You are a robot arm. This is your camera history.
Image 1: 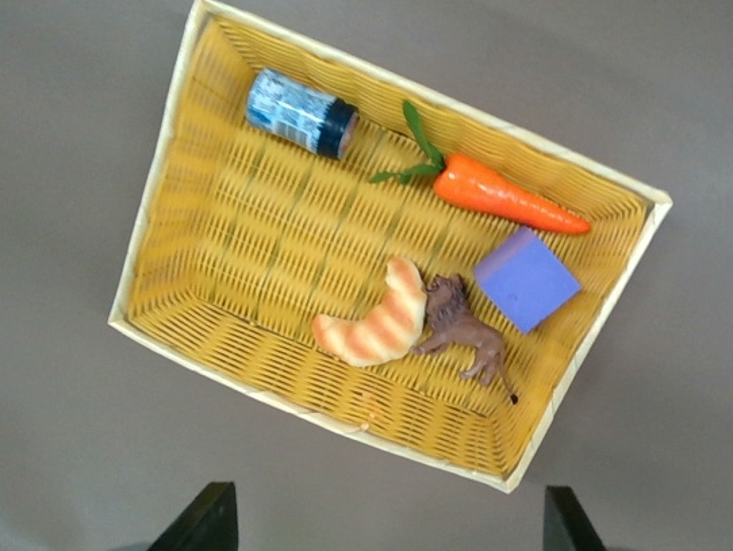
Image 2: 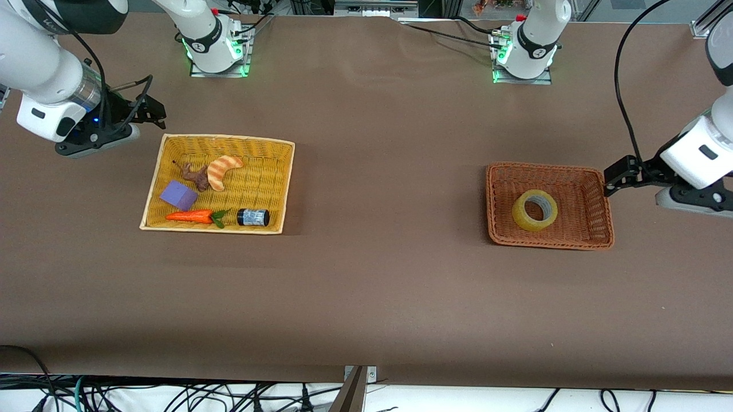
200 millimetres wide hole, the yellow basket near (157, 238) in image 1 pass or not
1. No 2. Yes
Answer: 1
